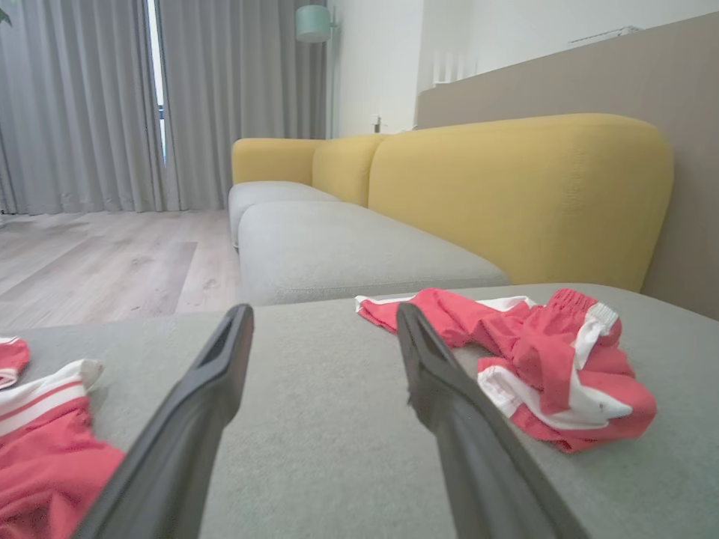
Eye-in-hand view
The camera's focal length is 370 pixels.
depth of pixel column 566, row 130
Round it.
Answer:
I'd say 32 inches.
Work out how far pixel column 47, row 261 is from the camera's viewpoint. Round it.
Answer:
Pixel column 47, row 261 sits about 70 inches away.
Give me the difference in range between pixel column 520, row 67 and pixel column 410, row 488, the first being farther. Round it.
Answer:
Looks like 43 inches.
Is pixel column 465, row 269 in excess of 20 inches from the lens? Yes or no?
Answer:
yes
